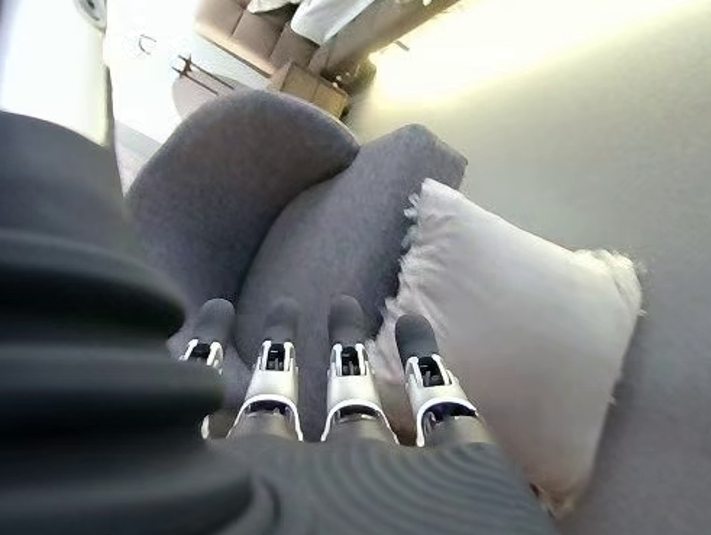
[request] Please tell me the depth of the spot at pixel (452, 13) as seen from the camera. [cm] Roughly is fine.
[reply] 145
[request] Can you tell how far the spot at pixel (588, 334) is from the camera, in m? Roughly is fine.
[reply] 0.72
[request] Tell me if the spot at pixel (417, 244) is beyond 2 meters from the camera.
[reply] Nope.
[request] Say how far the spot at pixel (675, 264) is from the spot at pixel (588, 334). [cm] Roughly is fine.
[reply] 19
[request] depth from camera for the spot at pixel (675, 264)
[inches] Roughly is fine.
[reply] 31
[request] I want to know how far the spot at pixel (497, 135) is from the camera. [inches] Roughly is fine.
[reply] 48
